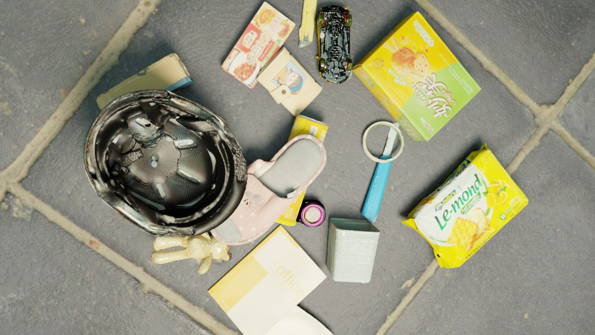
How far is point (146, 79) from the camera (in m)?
0.757
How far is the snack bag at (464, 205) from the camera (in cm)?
91.0
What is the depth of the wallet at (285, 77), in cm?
84.5
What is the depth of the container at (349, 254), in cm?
87.7
